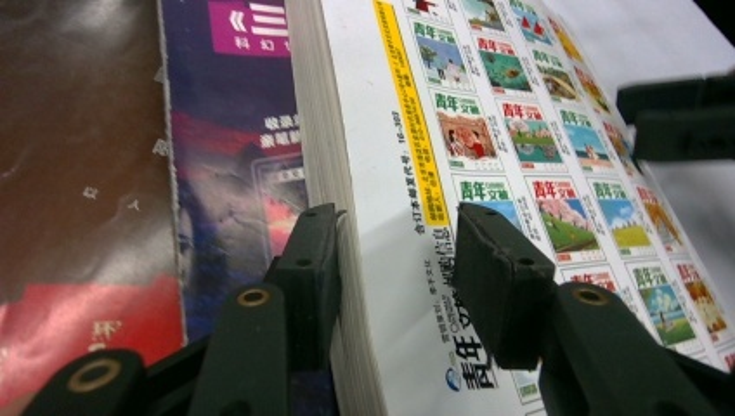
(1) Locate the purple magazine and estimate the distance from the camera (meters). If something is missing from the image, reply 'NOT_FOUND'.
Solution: <234, 156>, 0.117 m
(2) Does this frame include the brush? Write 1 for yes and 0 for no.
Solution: 0
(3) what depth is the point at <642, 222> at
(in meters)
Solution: 0.169 m
